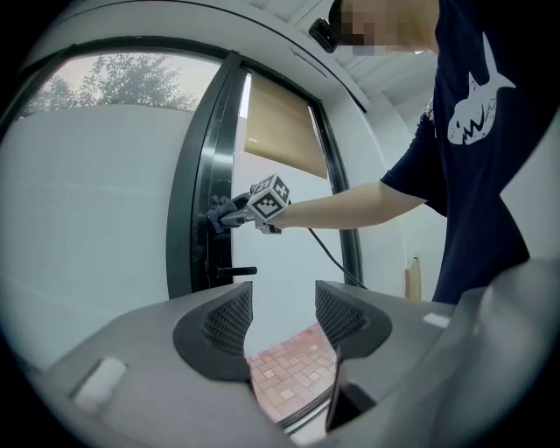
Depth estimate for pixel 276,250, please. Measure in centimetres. 51.8 centimetres
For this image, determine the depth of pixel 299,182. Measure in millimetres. 670 millimetres
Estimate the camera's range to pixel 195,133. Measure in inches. 14.0 inches
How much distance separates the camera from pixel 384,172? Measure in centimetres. 68.4 centimetres
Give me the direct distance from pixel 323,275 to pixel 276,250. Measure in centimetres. 30.8 centimetres
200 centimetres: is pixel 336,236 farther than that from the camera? No
